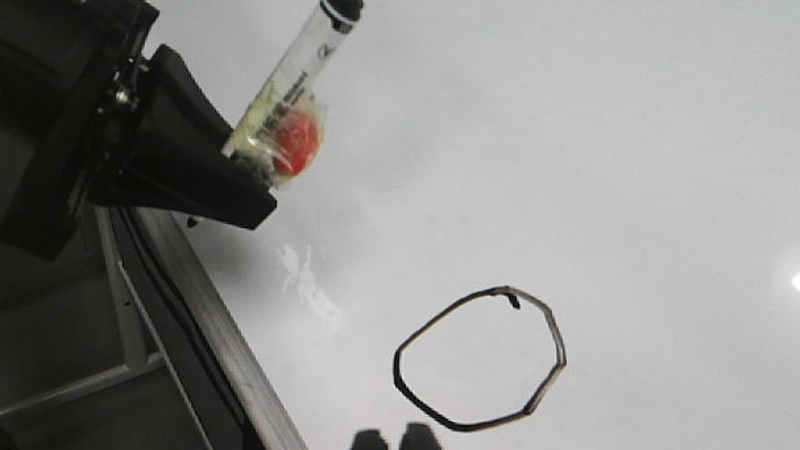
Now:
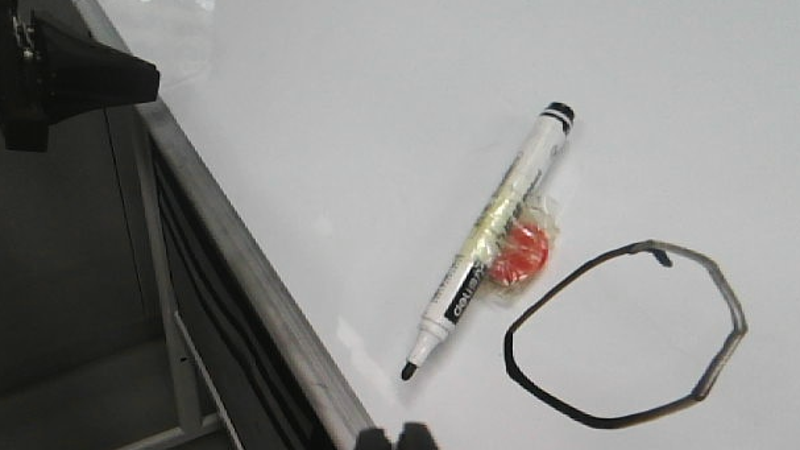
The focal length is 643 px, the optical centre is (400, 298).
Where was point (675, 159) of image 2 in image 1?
[531, 219]
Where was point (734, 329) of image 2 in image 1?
[557, 362]
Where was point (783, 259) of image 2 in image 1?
[596, 311]
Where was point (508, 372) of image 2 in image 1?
[394, 383]
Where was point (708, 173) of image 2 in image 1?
[553, 235]
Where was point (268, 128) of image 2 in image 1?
hidden
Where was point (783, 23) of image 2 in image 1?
[622, 111]
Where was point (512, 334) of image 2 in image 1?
[399, 353]
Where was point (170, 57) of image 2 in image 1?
hidden
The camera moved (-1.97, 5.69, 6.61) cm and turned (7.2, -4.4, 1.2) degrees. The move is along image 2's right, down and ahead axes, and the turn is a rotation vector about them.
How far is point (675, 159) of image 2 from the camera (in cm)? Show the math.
In image 1: (531, 219)
Lens distortion: small
Corrected for the turn = (531, 219) rotated by (-7.2, 4.4, -1.2) degrees = (581, 296)
Parallax in y = 296 - 159 = 137 px
Pixels from centre = 296 - 298 = -2 px
Depth = (focal length * move down - pixels from centre * move ahead) / parallax = (643 * 5.69 - (-2) * 6.61) / 137 = (3658.67 - (-13.22)) / 137 = 3671.89 / 137 = 26.8 cm
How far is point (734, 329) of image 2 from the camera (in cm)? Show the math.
In image 1: (557, 362)
Lens distortion: small
Corrected for the turn = (557, 362) rotated by (-7.2, 4.4, -1.2) degrees = (617, 444)
Parallax in x = 617 - 734 = -117 px
Pixels from centre = 617 - 400 = 217 px
Depth = (focal length * move right - pixels from centre * move ahead) / parallax = (643 * (-1.97) - 217 * 6.61) / (-117) = (-1266.71 - 1434.37) / (-117) = -2701.08 / (-117) = 23.1 cm
